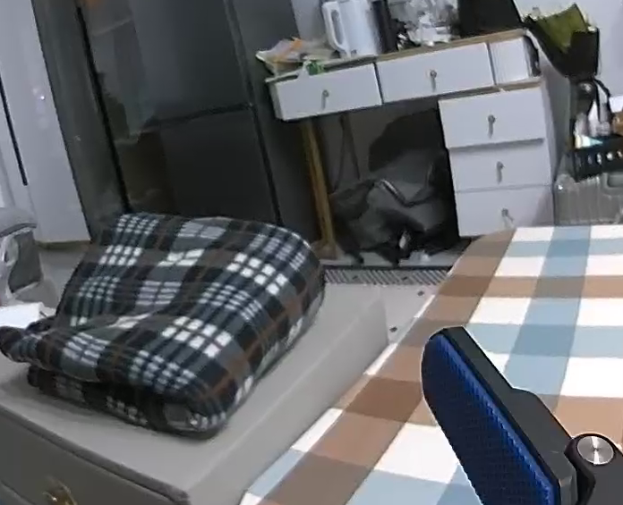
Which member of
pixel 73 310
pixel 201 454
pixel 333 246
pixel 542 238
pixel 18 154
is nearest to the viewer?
pixel 201 454

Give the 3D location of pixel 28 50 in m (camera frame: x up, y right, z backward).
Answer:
(1.088, -1.522, -2.584)

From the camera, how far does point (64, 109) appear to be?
8.684 ft

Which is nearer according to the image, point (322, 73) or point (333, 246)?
point (322, 73)

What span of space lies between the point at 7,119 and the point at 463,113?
2617 mm

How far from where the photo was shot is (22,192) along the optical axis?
305.0 centimetres

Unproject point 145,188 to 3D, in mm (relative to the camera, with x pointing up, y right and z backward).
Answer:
(304, -794, -2567)

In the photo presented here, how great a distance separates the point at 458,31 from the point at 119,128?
1664 millimetres

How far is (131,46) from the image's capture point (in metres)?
2.273

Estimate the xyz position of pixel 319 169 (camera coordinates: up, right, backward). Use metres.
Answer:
(0.314, 0.031, -2.101)

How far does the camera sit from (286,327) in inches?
18.41

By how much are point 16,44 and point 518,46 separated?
8.479 feet

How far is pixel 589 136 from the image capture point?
1.346 metres

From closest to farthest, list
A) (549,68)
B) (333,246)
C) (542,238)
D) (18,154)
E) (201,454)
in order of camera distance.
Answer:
(201,454) < (542,238) < (549,68) < (333,246) < (18,154)

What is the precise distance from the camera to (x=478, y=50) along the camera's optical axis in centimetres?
155.3

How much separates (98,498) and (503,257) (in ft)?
1.889

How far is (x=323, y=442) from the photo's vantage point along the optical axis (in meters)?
0.439

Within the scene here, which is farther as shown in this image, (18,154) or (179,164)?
(18,154)

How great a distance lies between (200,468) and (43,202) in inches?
119.45

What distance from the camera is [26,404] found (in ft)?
1.552

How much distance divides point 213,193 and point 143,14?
2.644ft

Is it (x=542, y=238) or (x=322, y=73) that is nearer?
(x=542, y=238)

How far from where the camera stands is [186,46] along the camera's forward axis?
2014mm
